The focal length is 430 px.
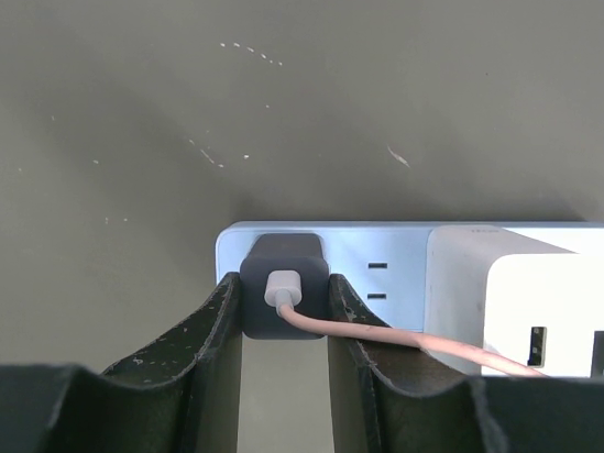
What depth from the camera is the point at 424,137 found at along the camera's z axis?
193 millimetres

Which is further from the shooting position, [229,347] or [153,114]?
[153,114]

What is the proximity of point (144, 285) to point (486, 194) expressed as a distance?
0.164 metres

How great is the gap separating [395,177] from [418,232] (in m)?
0.032

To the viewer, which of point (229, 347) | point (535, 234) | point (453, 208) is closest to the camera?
point (229, 347)

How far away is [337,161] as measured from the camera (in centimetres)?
19.4

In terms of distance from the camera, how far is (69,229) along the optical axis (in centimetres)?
19.6

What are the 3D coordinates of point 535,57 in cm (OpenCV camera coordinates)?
(10.3, -7.5, 18.9)

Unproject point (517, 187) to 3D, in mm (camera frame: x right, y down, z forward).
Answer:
(99, -18, 197)

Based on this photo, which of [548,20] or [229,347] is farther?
[548,20]

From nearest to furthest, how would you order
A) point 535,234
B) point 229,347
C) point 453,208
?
1. point 229,347
2. point 535,234
3. point 453,208

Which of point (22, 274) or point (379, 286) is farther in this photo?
point (22, 274)

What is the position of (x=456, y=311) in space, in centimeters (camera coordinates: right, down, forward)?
(5.1, 2.8, 14.4)

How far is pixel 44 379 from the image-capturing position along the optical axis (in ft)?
0.108

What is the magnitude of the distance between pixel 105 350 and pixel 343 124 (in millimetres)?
154

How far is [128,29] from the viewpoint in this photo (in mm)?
184

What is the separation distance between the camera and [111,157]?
0.192 metres

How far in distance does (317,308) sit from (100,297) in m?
0.119

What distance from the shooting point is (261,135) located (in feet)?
0.629

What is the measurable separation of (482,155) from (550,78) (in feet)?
0.146

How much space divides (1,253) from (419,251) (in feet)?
0.620

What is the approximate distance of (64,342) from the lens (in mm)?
204

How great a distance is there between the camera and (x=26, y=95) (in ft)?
0.615
